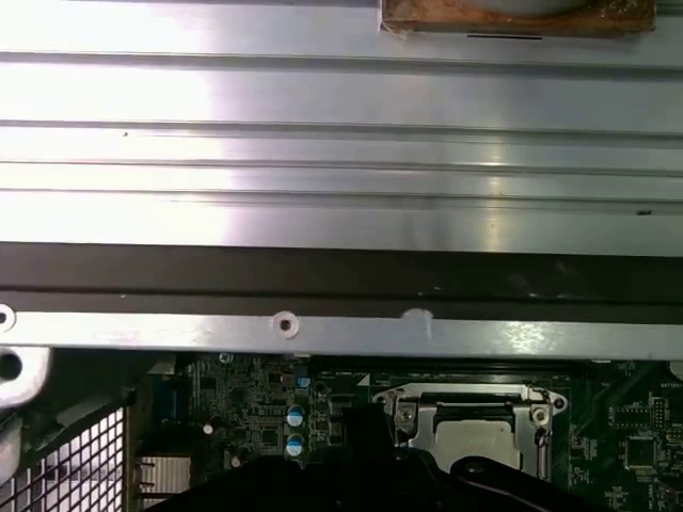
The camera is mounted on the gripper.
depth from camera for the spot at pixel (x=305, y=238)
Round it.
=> Its depth is about 25 cm.
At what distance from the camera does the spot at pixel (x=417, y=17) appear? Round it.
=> Looks like 24 cm.
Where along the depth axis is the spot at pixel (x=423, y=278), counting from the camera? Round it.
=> It's roughly 7 cm from the lens.
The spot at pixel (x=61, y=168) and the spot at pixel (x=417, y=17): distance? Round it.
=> Approximately 22 cm.
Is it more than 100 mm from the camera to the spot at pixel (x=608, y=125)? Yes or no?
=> Yes.
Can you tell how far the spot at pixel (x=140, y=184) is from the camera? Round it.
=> 25 cm or so.
